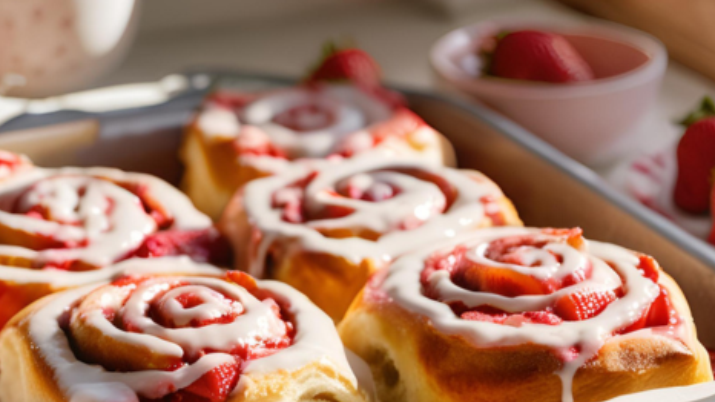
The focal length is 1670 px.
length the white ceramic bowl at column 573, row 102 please 9 cm.
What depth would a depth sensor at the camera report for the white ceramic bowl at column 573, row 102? 63 cm.
